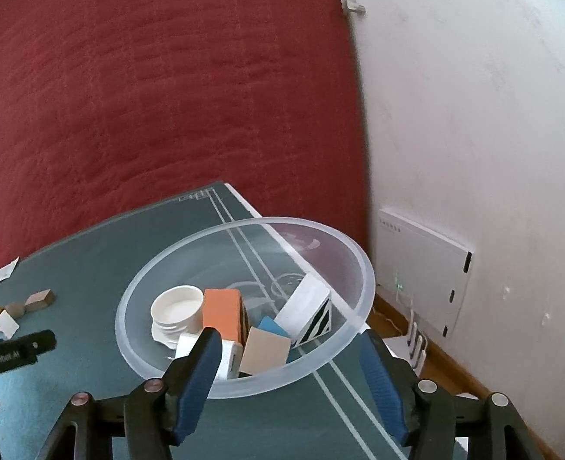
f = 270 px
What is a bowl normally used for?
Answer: Holding food or small items.
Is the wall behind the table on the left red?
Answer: Yes, it is red.
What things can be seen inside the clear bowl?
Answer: A round white object, an orange block, a tan block, white box-like objects and something blue.
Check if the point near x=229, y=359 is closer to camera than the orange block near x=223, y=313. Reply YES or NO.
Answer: YES
